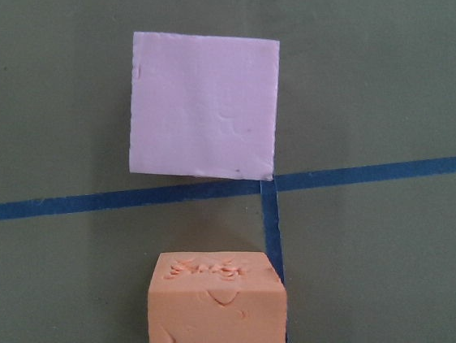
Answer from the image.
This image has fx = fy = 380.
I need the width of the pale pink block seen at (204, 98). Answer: 6.2 centimeters
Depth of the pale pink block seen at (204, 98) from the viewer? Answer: 16.2 centimeters
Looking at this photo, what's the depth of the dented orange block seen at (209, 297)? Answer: 16.7 centimeters
